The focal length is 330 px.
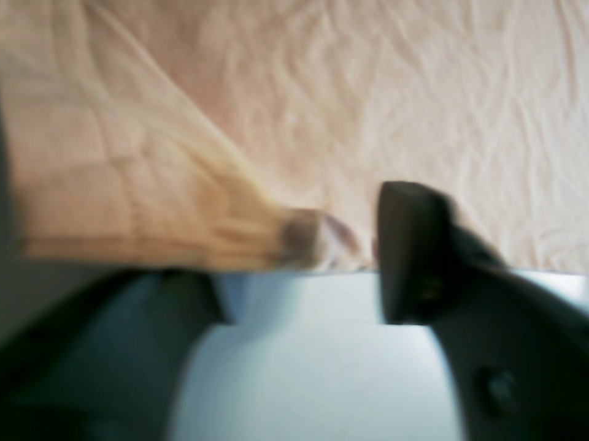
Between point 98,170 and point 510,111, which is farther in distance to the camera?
point 510,111

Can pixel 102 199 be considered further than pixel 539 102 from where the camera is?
No

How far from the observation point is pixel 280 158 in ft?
0.435

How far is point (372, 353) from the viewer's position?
14.5cm

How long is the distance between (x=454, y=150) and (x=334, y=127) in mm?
82

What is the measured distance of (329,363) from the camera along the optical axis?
13.5cm

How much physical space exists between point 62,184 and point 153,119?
0.032 m

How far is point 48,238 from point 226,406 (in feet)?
0.249

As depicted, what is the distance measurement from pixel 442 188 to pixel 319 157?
77 millimetres

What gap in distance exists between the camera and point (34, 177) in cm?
9.4

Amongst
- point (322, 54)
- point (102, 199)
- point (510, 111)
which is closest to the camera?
point (102, 199)

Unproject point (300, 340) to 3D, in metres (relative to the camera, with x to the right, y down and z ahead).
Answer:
(0.003, 0.047, 0.131)

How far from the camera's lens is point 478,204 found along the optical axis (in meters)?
0.188

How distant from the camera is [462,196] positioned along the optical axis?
18.2 centimetres

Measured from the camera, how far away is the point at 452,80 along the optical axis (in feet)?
0.605

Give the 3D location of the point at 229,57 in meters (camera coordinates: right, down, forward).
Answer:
(-0.023, -0.060, 0.125)

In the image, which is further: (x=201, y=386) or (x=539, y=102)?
(x=539, y=102)

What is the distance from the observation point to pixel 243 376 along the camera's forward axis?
12.0 centimetres

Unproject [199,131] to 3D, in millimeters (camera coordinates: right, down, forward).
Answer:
(-32, -30, 116)

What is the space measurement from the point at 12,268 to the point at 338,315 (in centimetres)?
10.7

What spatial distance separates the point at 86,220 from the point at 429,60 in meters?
0.176

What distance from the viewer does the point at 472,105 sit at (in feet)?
0.629

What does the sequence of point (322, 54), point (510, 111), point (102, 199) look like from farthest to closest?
point (510, 111), point (322, 54), point (102, 199)
